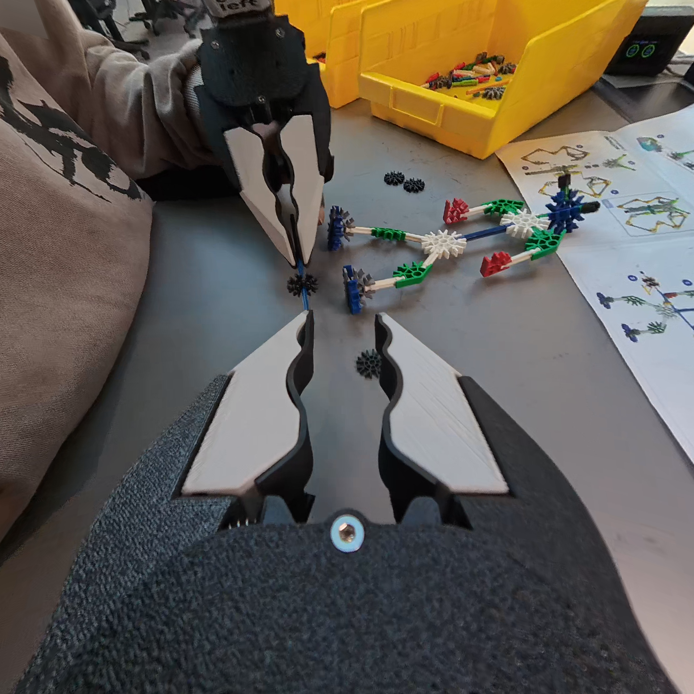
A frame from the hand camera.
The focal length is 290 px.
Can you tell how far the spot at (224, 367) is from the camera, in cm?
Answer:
~22.2 centimeters
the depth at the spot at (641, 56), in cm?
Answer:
~40.5 centimeters
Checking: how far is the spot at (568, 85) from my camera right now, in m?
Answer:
~0.351 meters
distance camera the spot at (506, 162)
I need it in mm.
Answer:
~331 millimeters
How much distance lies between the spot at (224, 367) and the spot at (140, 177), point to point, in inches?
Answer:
~10.8 inches
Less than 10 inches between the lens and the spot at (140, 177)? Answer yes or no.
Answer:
No
